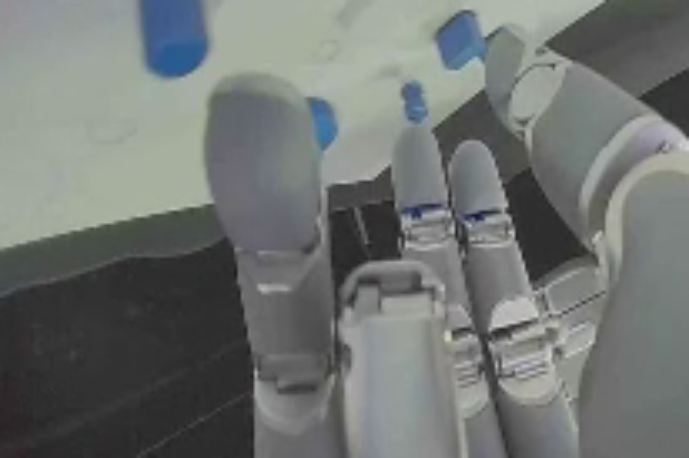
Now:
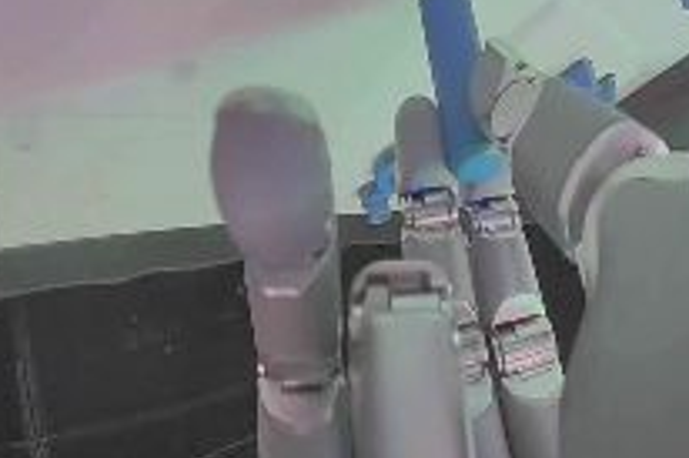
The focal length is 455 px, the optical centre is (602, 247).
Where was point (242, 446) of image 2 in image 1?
[155, 448]
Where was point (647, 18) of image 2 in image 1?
out of view
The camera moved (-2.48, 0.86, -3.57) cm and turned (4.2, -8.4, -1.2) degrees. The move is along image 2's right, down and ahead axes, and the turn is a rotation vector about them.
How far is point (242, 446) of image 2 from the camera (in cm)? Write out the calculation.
Same point in image 1: (155, 448)
Lens distortion: too large to triangulate
Depth by eye ≈ 59.2 cm
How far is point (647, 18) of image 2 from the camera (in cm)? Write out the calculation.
Same point in image 1: out of view, so can't triangulate
Depth by eye ≈ 26.2 cm
